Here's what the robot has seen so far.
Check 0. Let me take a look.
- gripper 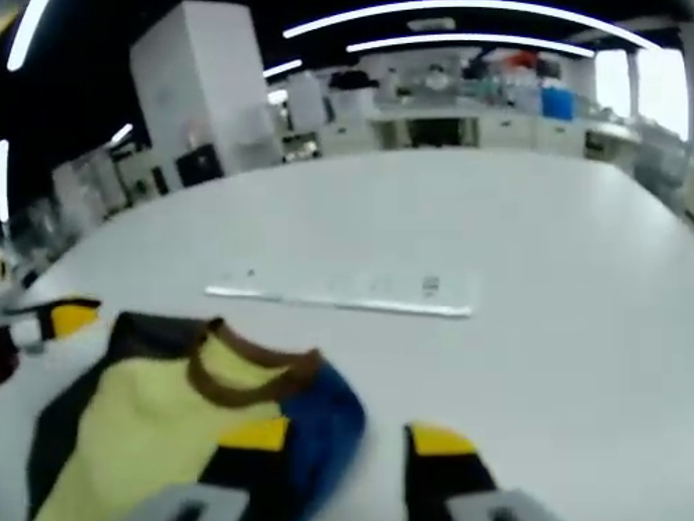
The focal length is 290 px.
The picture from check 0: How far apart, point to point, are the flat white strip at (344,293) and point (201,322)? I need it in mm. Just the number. 147
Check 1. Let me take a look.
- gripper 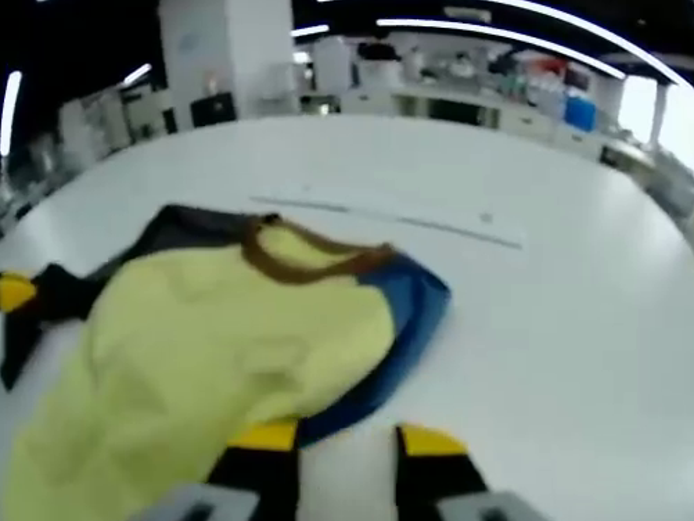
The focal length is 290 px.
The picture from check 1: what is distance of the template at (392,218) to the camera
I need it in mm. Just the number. 277
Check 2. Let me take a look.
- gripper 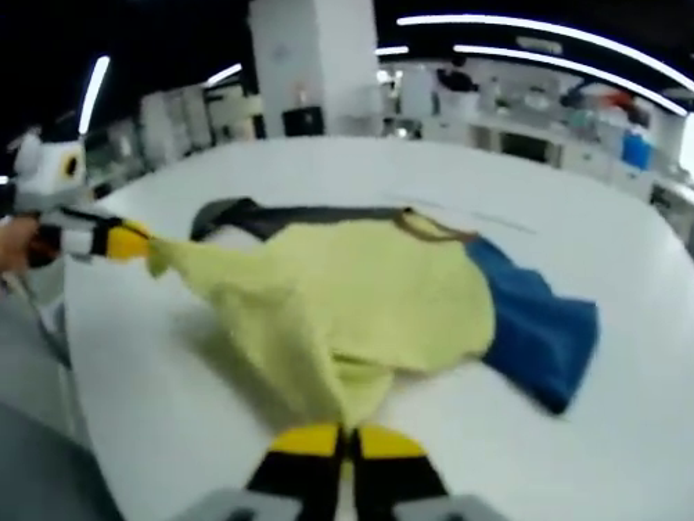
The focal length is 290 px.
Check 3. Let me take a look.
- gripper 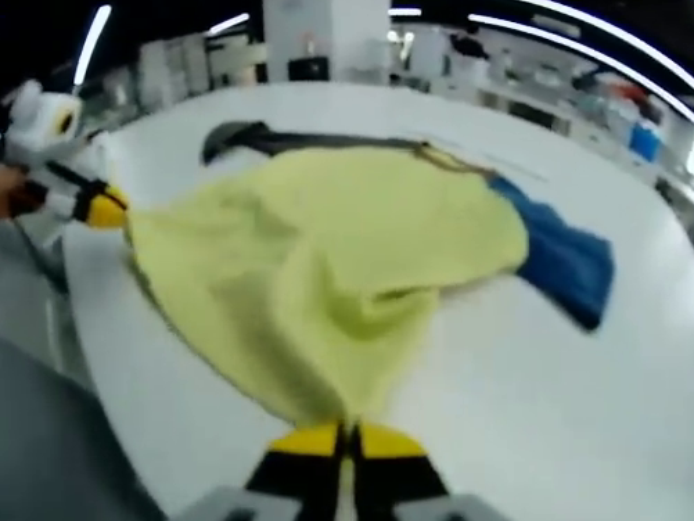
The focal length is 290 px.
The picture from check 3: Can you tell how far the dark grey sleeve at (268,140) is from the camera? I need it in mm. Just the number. 455
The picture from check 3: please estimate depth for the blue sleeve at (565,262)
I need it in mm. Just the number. 202
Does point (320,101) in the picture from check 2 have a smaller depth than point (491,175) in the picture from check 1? No
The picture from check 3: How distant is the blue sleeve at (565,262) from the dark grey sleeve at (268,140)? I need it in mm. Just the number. 458
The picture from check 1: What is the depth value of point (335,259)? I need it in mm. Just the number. 211
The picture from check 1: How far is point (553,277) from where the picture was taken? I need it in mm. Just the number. 197
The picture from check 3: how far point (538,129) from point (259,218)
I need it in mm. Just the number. 947
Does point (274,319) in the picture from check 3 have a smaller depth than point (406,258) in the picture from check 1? Yes
